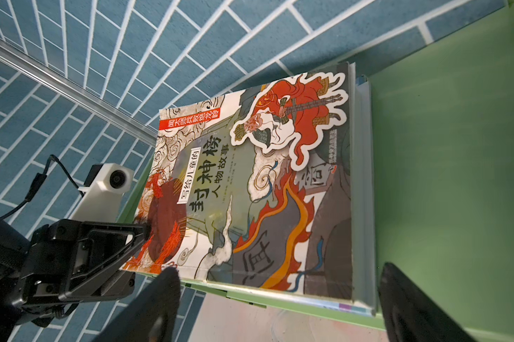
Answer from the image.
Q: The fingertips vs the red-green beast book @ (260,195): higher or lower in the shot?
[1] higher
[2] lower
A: [2] lower
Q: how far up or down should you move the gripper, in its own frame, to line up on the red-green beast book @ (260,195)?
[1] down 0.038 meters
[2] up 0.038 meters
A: [1] down 0.038 meters
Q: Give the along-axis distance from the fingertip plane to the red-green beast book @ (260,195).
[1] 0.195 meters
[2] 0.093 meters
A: [2] 0.093 meters
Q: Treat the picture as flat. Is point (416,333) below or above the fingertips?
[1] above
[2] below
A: [2] below
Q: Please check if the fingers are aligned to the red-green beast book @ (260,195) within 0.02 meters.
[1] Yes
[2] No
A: [2] No
